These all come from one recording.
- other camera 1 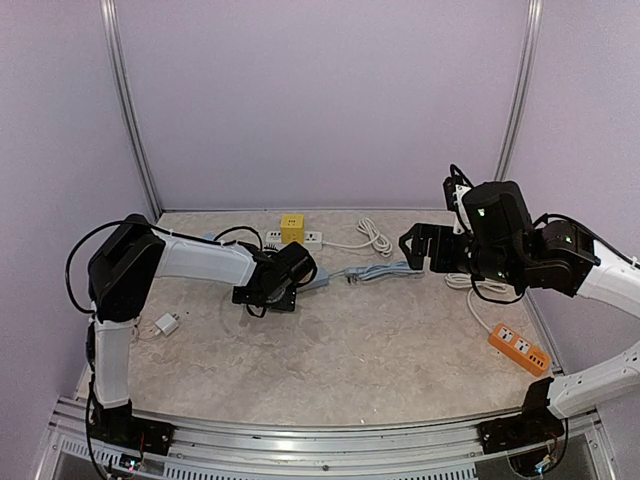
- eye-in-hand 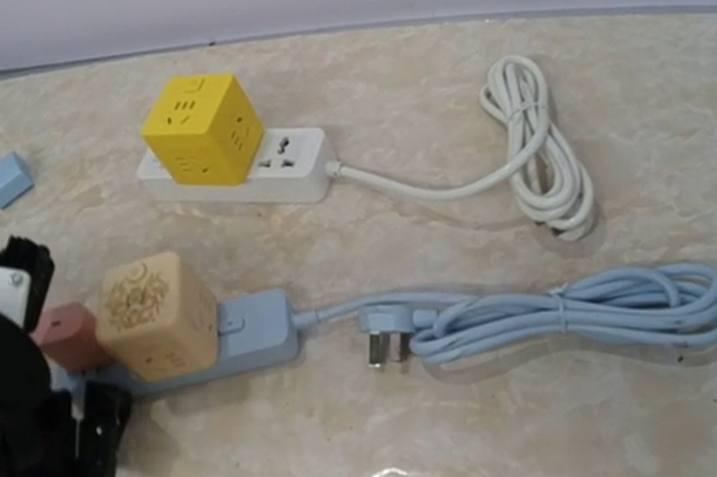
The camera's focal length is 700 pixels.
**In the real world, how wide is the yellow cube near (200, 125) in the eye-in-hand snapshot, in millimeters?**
Approx. 91 mm.

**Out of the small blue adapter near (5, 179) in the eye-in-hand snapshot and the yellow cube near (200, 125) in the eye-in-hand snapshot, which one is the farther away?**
The small blue adapter.

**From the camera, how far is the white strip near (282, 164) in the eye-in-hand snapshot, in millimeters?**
Approx. 510 mm.

